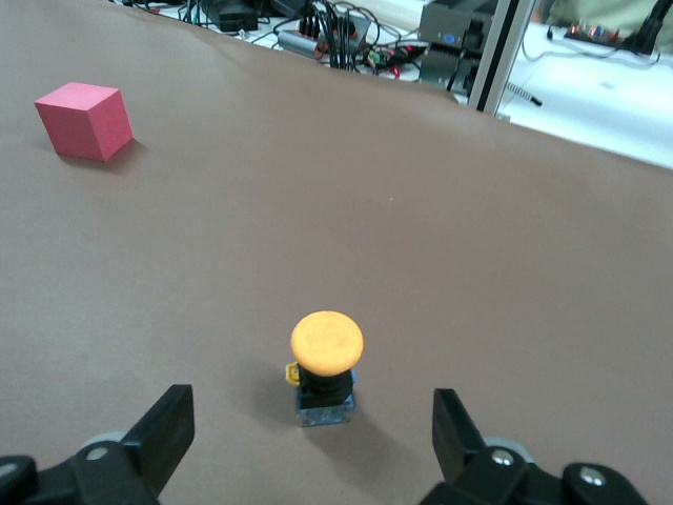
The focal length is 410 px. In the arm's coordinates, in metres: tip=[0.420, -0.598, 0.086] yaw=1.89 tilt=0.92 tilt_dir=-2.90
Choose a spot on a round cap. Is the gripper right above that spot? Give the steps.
Round cap: at (326, 342)
Spot straight below the gripper: (307, 491)
Gap right in the picture ≈ 0.006 m
Gap up in the picture ≈ 0.049 m
Picture right, in the arm's axes = (cos(yaw), sin(yaw)) = (cos(1.89), sin(1.89)) = (-0.314, 0.949)
Picture up, in the arm's axes = (-sin(yaw), cos(yaw)) = (-0.949, -0.314)
Move = gap right * picture right + gap up * picture up = 0.006 * (-0.314, 0.949) + 0.049 * (-0.949, -0.314) = (-0.048, -0.010) m
New position = tip + move = (0.420, -0.598) + (-0.048, -0.010) = (0.372, -0.608) m
Distance to move = sqrt((-0.048)^2 + (-0.010)^2) = 0.049 m
Lined up (within 0.02 m)? 0.049 >= 0.02, so no
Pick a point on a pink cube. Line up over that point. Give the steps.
Pink cube: at (85, 118)
Spot straight below the gripper: (307, 491)
Gap right in the picture ≈ -0.245 m
Gap up in the picture ≈ 0.324 m
Picture right, in the arm's axes = (cos(yaw), sin(yaw)) = (cos(1.89), sin(1.89)) = (-0.314, 0.949)
Picture up, in the arm's axes = (-sin(yaw), cos(yaw)) = (-0.949, -0.314)
Move = gap right * picture right + gap up * picture up = -0.245 * (-0.314, 0.949) + 0.324 * (-0.949, -0.314) = (-0.231, -0.334) m
New position = tip + move = (0.420, -0.598) + (-0.231, -0.334) = (0.189, -0.932) m
Distance to move = sqrt((-0.231)^2 + (-0.334)^2) = 0.406 m
Lined up before the move (within 0.02 m)? 0.406 >= 0.02, so no
